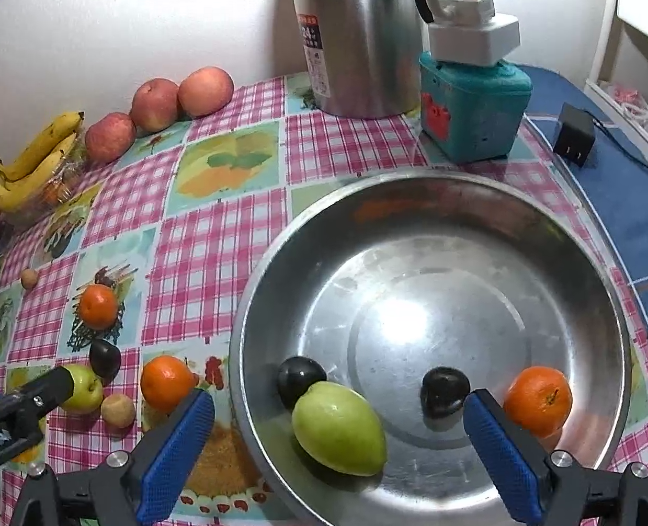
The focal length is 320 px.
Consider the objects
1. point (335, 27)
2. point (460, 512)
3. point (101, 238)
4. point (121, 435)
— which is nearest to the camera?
point (460, 512)

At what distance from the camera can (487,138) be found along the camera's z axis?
9.17 inches

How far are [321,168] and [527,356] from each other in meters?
0.220

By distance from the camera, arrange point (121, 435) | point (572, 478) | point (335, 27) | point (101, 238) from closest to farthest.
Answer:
point (572, 478) < point (121, 435) < point (335, 27) < point (101, 238)

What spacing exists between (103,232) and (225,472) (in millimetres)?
279

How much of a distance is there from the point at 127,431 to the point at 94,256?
0.191m

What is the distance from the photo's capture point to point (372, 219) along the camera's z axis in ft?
0.713

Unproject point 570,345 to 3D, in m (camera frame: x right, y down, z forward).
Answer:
(0.158, 0.048, 0.156)

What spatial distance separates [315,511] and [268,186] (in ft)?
0.805

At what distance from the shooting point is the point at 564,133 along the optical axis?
0.233 m

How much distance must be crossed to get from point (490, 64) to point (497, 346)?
19.8 cm

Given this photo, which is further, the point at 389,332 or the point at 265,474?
the point at 389,332

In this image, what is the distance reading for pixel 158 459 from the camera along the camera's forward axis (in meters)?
0.065

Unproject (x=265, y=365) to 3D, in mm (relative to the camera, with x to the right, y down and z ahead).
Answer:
(-33, 57, 170)

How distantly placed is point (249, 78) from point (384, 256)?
0.364 m

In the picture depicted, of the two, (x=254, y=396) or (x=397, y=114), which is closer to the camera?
(x=254, y=396)

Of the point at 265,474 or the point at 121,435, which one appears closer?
the point at 265,474

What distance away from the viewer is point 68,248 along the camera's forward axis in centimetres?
29.6

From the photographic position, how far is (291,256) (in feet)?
0.649

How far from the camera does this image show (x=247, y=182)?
28.2 cm

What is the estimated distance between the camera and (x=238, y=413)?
0.469 ft

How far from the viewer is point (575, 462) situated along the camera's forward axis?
0.052m

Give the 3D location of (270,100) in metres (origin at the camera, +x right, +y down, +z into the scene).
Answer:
(-0.070, -0.213, 0.375)
